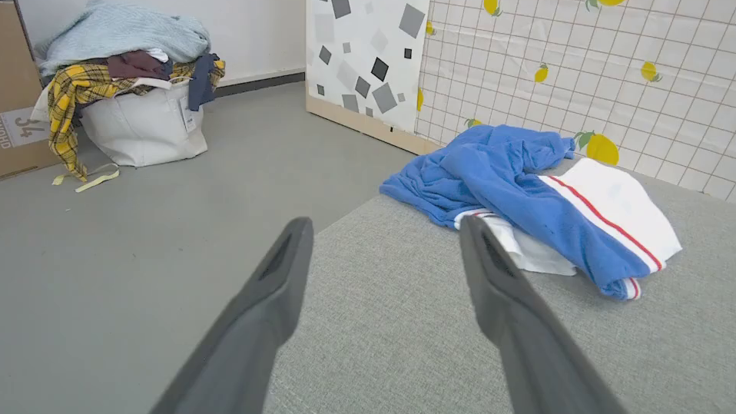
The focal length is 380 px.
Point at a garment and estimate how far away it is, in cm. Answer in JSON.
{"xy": [115, 28], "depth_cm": 101.3}
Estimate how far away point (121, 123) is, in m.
1.096
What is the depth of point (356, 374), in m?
0.235
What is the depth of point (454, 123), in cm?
119.5
